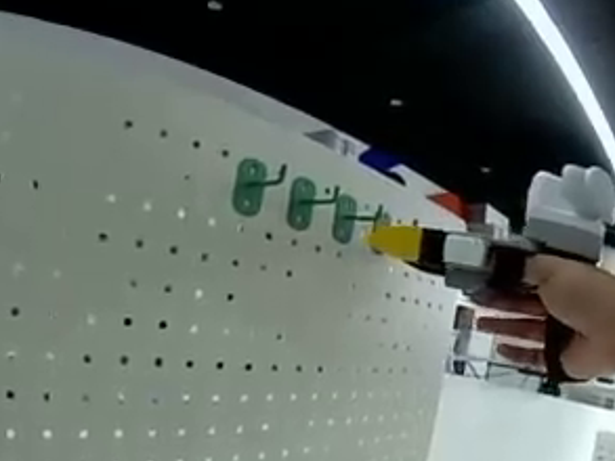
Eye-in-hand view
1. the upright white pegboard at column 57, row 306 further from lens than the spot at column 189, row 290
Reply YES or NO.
NO
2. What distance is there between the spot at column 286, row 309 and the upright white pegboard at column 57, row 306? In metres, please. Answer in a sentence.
The upright white pegboard at column 57, row 306 lies at a distance from the spot at column 286, row 309 of about 0.181 metres.
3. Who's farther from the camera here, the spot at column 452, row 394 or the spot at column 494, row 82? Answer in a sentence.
When the spot at column 452, row 394 and the spot at column 494, row 82 are compared by camera distance, the farther is the spot at column 494, row 82.
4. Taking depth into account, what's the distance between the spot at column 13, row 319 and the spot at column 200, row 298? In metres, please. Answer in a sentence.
The 3D distance between the spot at column 13, row 319 and the spot at column 200, row 298 comes to 0.133 metres.
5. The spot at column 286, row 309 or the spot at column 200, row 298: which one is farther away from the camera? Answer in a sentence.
Checking the spot at column 286, row 309 against the spot at column 200, row 298, the farther from the camera turns out to be the spot at column 286, row 309.
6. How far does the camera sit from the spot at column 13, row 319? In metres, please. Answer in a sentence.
The camera sees the spot at column 13, row 319 at a depth of 0.222 metres.
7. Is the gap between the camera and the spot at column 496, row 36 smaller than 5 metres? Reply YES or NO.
YES
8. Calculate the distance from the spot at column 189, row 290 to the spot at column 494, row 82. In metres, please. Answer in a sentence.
The actual distance between the spot at column 189, row 290 and the spot at column 494, row 82 is close to 3.382 metres.
